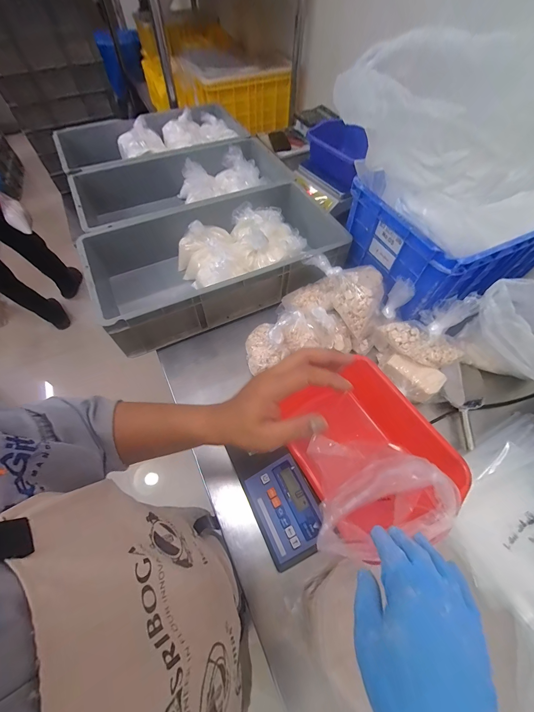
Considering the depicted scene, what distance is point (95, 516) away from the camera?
0.245 meters

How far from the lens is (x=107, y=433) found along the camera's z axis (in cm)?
36.7

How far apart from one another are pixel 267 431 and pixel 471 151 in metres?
0.562

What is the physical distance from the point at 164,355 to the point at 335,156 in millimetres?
1085

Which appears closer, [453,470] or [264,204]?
[453,470]

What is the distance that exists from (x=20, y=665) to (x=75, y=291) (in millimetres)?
2256

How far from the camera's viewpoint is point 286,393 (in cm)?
28.1

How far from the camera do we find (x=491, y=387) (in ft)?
2.328

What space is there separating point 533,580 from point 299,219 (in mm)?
1038

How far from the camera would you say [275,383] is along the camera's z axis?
29.0cm

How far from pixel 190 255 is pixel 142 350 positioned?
0.332 metres

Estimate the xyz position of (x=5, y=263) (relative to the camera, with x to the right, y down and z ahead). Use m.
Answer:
(-1.576, -0.558, 1.676)

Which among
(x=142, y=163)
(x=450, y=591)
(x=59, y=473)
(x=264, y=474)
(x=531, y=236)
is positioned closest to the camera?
(x=450, y=591)

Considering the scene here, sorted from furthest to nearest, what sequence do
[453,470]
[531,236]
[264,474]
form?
[531,236], [264,474], [453,470]

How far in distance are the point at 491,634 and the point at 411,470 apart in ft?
1.294

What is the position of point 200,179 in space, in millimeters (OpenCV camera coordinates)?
(-242, -646, 1015)

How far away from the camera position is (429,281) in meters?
0.613

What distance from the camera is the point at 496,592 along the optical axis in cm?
48.3

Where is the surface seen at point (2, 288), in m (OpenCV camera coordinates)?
(-1.682, -0.429, 1.764)

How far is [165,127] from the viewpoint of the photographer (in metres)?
1.178

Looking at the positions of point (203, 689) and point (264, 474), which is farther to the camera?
point (264, 474)

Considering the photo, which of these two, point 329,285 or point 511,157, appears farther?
point 329,285

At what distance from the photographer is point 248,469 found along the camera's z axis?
53.9 cm
